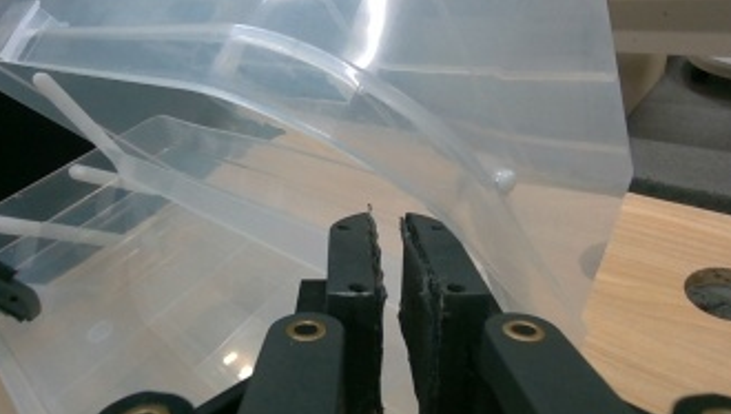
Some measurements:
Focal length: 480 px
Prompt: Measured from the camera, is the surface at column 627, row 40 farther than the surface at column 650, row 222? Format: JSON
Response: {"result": true}

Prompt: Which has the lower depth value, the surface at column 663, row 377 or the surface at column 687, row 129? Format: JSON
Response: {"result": "surface at column 663, row 377"}

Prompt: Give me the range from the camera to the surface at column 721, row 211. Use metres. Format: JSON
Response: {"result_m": 1.199}

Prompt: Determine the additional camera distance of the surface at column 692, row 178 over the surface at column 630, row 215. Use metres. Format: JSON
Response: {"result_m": 0.904}

